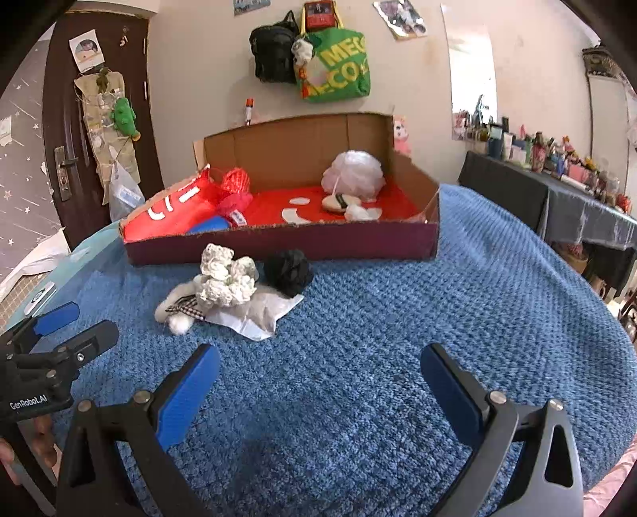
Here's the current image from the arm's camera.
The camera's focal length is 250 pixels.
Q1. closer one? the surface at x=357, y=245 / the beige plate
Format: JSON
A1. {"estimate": null}

Q2. What's the camera's distance to the checked bow in cm? Format: JSON
A2. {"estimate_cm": 16.5}

Q3. Which object, the surface at x=499, y=185 or the black pompom, has more distance to the camera? Format: JSON
A3. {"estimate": "surface at x=499, y=185"}

Q4. Which of the surface at x=292, y=303 and the surface at x=342, y=72 is at the front, depth-wise? Format: JSON
A4. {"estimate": "surface at x=292, y=303"}

Q5. How far does the camera sit from the surface at x=466, y=241 in cm? Format: JSON
A5. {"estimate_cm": 23.6}

